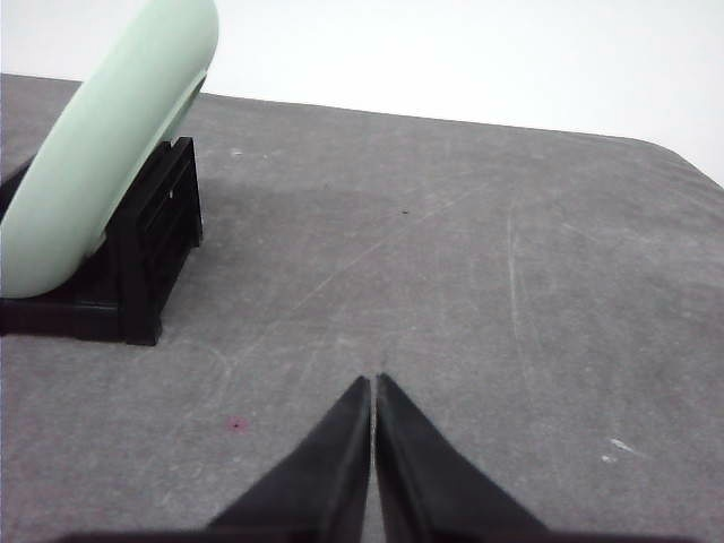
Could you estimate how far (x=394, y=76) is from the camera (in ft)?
2.150

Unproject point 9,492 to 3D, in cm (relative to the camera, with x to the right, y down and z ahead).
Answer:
(-14.8, 9.1, 20.8)

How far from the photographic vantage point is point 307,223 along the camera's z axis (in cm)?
42.0

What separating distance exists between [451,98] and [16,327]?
0.552 metres

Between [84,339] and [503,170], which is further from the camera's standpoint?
[503,170]

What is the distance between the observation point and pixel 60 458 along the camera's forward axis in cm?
22.3

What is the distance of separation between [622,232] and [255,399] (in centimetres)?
36.8

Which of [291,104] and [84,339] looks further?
[291,104]

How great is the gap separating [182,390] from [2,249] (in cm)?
10.3

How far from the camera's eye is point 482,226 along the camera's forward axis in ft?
1.469

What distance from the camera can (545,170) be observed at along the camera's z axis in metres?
0.580

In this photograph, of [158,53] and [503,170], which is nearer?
[158,53]

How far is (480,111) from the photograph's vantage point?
677 mm

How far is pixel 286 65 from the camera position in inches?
25.56

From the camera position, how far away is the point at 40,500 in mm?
207

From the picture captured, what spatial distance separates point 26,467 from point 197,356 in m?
0.090

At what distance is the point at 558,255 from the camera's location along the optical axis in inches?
16.57

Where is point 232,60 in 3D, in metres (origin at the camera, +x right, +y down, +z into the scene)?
(-0.175, -0.264, 0.647)

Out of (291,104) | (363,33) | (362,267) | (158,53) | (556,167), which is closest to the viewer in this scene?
(158,53)

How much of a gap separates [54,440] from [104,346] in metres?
0.062

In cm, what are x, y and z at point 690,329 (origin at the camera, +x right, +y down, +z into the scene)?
(21.9, 4.1, 35.4)

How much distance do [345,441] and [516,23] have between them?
65.0cm

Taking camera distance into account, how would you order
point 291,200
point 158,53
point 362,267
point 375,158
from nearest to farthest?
point 158,53, point 362,267, point 291,200, point 375,158
